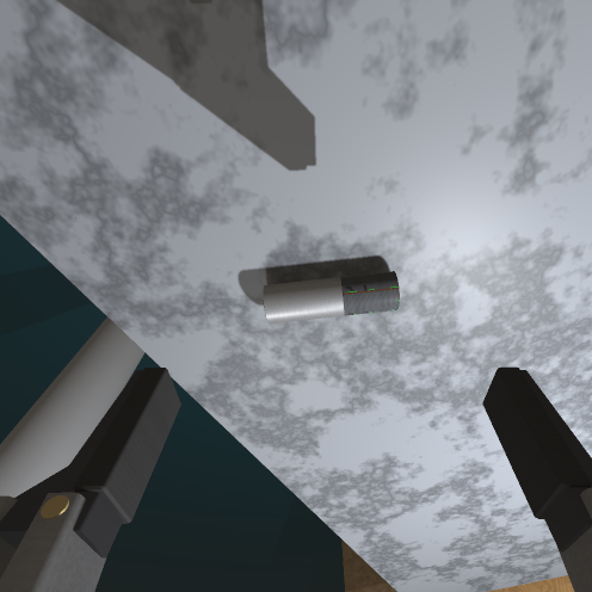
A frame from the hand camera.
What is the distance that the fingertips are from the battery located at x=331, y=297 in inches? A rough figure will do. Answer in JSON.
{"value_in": 3}
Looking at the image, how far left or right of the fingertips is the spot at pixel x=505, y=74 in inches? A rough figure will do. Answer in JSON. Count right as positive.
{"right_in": 3}
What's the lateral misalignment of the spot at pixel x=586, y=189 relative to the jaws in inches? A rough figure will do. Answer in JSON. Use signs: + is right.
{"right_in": 5}
